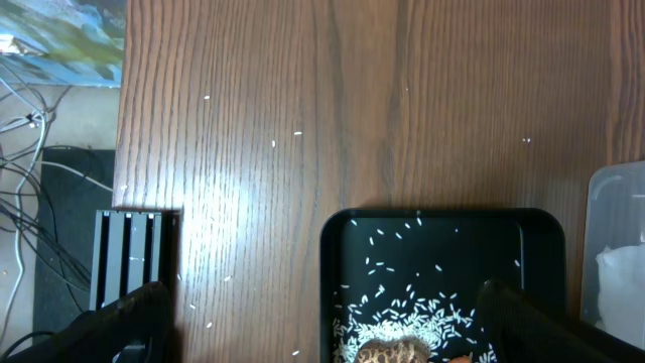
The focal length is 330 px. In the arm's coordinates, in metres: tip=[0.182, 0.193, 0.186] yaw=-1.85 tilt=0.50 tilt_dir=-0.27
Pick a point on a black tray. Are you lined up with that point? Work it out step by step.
Black tray: pixel (478, 242)
Spot straight below the gripper: (324, 234)
Error right in the picture ≈ 0.135 m
Error up in the picture ≈ -0.009 m
Picture right, in the arm's axes = (cos(yaw), sin(yaw)) = (cos(-1.85), sin(-1.85)) = (-0.276, -0.961)
Picture up, in the arm's axes = (-sin(yaw), cos(yaw)) = (0.961, -0.276)
Move = error right × picture right + error up × picture up = 0.135 × (-0.276, -0.961) + (-0.009) × (0.961, -0.276) = (-0.046, -0.127) m
New position = tip + move = (0.182, 0.193) + (-0.046, -0.127) = (0.136, 0.066) m
Length of the move = √((-0.046)² + (-0.127)²) = 0.135 m
Lined up (within 0.02 m)? 0.135 ≥ 0.02, so no
